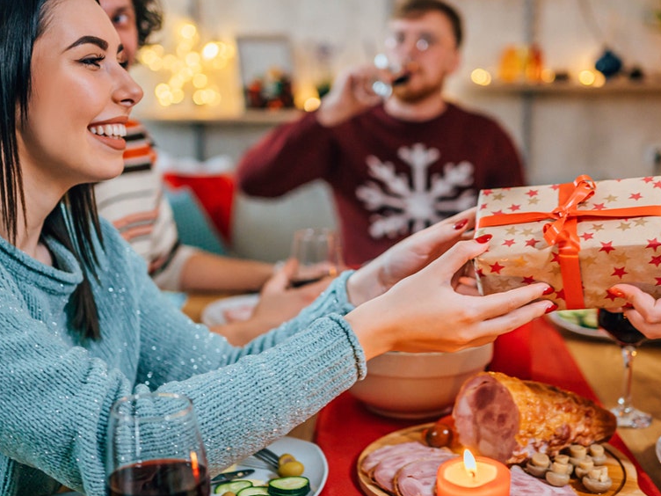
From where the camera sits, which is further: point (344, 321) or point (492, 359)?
point (492, 359)

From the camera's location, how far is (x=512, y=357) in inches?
54.5

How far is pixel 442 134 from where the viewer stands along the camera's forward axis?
317 cm

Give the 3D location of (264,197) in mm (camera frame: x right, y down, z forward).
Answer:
(-281, -216, 3359)

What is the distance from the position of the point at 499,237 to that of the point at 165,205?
1516 millimetres

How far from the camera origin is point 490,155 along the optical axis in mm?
3186

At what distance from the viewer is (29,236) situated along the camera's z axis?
4.01ft

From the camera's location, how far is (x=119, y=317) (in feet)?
4.48

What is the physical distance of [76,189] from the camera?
1.34m

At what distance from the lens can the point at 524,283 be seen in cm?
103

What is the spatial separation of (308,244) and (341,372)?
733 millimetres

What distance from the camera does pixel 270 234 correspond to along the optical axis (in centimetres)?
487

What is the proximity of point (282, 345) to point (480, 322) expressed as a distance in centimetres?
27

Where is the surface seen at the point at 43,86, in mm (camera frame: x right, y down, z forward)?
(-389, -219, 1089)

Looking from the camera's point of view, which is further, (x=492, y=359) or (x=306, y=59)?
(x=306, y=59)

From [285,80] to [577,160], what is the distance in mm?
1878

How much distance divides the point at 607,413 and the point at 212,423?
0.62m

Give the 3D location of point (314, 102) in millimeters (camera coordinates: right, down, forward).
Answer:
(-98, -895, 4820)

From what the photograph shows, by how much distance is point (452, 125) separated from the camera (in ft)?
10.5

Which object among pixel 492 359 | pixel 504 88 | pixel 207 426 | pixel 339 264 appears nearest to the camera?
pixel 207 426

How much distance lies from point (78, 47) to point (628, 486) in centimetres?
97

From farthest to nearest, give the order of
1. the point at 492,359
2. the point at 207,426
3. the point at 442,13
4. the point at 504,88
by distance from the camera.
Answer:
1. the point at 504,88
2. the point at 442,13
3. the point at 492,359
4. the point at 207,426

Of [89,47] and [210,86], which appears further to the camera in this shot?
[210,86]
